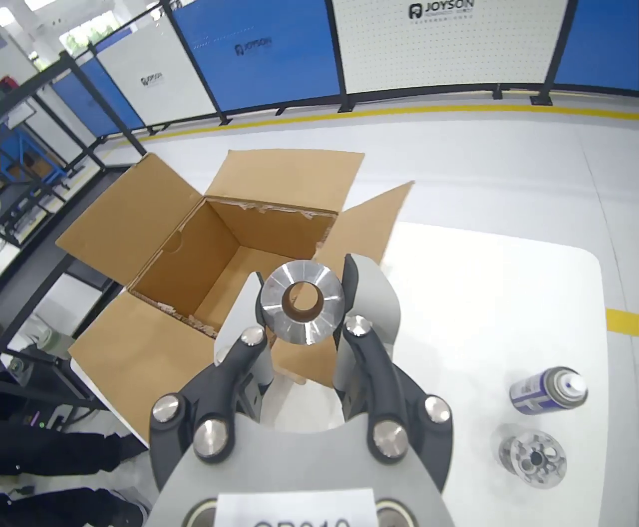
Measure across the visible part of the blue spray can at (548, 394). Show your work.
Physical size ≈ 4.5 cm
Opposite edges: (545, 370), (551, 412)
Size in the image = sqrt((551 - 545)^2 + (412 - 370)^2) = 42 px
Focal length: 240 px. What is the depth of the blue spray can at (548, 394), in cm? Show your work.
Depth = focal length * physical size / size in the image = 240 * 4.5 / 42 = 25.7 cm
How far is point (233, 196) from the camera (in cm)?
45.1
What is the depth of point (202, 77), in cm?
241.2
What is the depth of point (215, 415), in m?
0.064
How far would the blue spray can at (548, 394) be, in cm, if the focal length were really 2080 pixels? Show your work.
Depth = focal length * physical size / size in the image = 2080 * 4.5 / 42 = 222.9 cm
